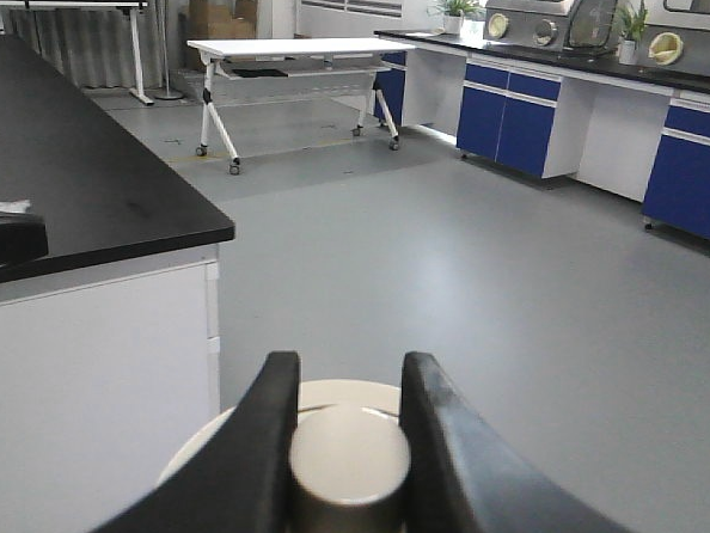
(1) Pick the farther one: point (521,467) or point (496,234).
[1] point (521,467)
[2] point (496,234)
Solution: [2]
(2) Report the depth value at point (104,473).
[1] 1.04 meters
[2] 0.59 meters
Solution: [1]
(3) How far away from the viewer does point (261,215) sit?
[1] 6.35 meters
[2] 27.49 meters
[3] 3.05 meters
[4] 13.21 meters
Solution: [3]
